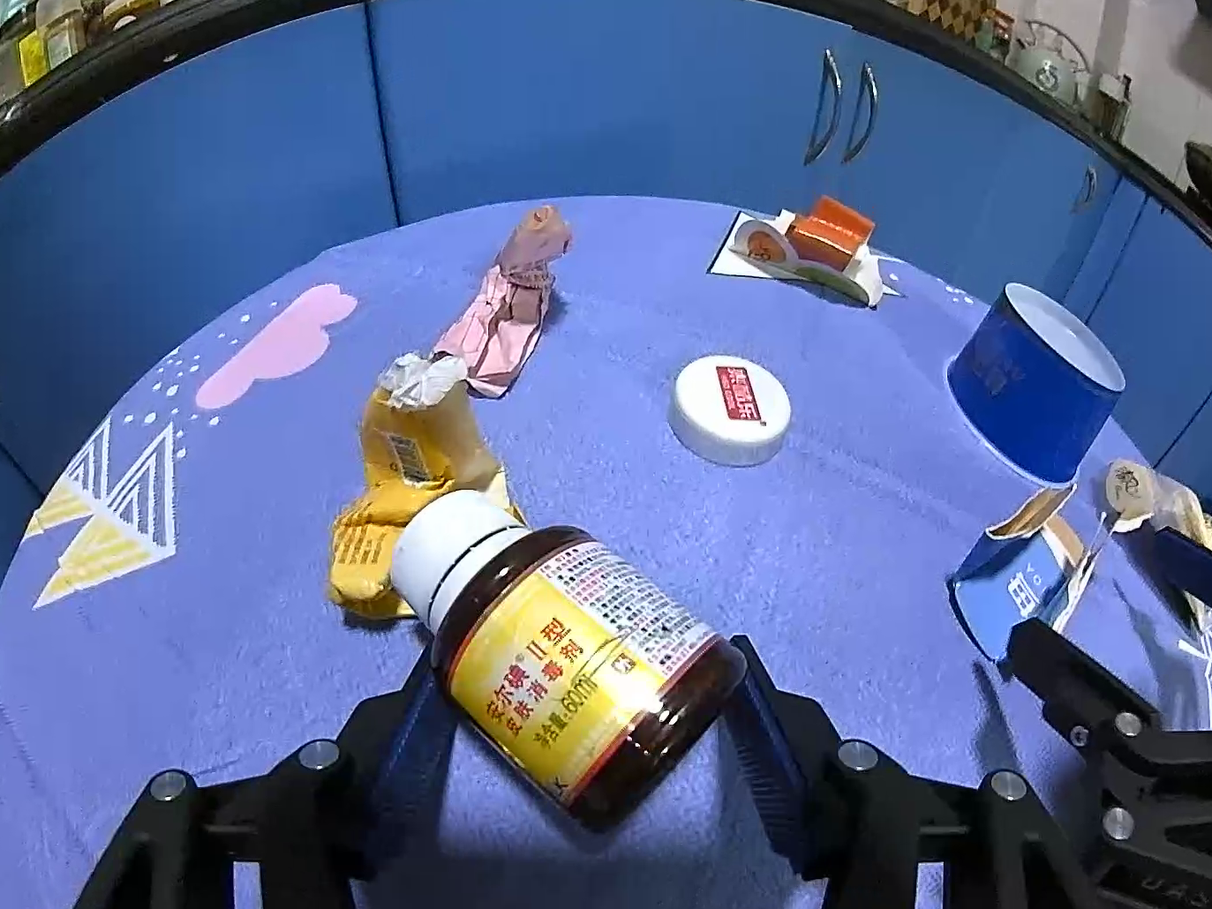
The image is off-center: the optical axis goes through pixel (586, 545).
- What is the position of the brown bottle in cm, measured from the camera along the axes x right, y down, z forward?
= [0.1, 2.4, 7.9]
